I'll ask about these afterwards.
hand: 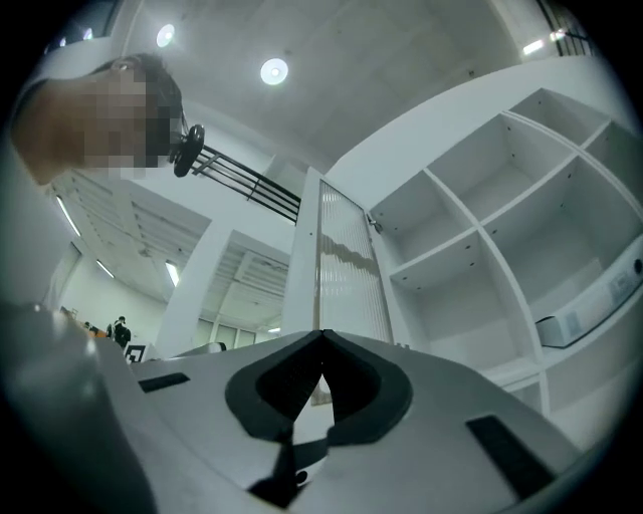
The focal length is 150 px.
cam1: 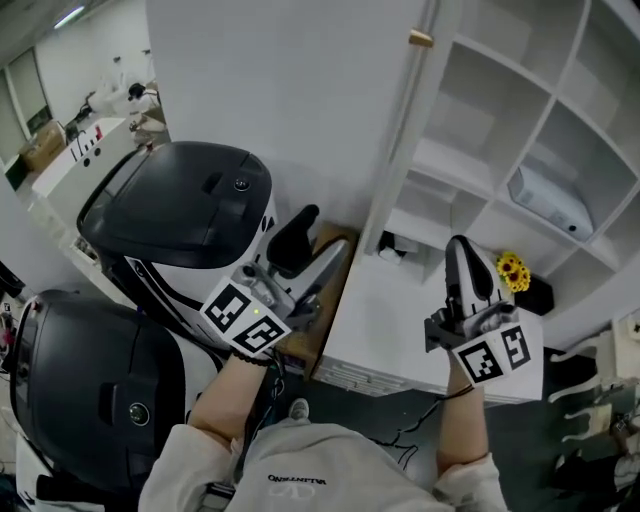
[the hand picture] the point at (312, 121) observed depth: 124 in
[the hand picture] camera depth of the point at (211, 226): 45 in
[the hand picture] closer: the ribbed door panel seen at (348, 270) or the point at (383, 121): the ribbed door panel seen at (348, 270)
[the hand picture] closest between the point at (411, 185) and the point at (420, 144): the point at (411, 185)
